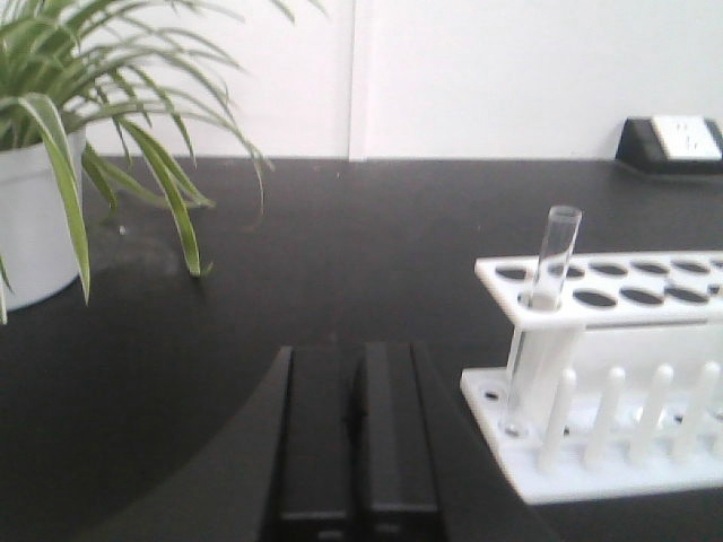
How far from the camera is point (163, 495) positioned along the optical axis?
0.069 m

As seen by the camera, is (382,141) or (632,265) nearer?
(632,265)

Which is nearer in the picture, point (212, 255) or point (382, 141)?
point (212, 255)

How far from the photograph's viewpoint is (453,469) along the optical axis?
78mm

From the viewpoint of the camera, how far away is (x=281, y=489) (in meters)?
0.078

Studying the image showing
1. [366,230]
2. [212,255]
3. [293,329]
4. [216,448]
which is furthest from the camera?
[366,230]

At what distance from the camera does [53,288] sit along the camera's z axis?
18.32 inches

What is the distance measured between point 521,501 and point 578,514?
0.269 meters

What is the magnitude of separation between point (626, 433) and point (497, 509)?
321 mm

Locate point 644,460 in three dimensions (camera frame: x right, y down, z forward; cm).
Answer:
(16.9, 12.1, 32.2)

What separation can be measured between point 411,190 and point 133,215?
13.64 inches

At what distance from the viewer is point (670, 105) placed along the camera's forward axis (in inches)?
35.21

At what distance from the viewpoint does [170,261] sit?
20.89 inches

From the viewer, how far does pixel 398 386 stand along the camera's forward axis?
97mm

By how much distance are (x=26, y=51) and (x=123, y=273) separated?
0.197 meters

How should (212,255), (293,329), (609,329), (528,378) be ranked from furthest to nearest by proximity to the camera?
(212,255), (293,329), (528,378), (609,329)

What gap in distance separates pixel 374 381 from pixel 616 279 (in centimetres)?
28.6

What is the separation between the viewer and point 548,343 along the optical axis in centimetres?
32.2

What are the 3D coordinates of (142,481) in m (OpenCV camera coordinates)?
(-0.111, 0.126, 0.303)

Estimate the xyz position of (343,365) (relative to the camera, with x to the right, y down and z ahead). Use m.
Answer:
(-0.001, 0.022, 0.107)

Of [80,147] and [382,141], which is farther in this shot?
[382,141]

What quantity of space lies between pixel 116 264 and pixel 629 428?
0.434 metres

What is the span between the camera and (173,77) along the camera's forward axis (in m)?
0.782
